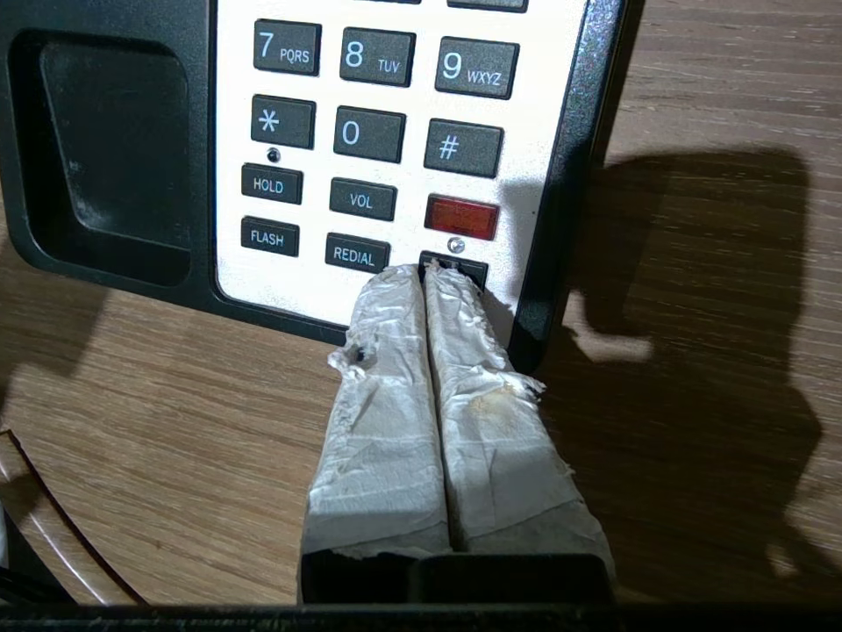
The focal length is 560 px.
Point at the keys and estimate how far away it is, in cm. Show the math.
Pixel: (370, 136)
Edges: (336, 130), (403, 139)
Span in pixels = sqrt((403 - 336)^2 + (139 - 130)^2) = 68 px
Actual span ≈ 1.4 cm
Distance = focal length * actual span / span in pixels = 560 * 1.4 / 68 = 11.5 cm
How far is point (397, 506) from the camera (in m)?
0.068
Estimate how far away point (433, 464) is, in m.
0.073
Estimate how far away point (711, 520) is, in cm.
14.5
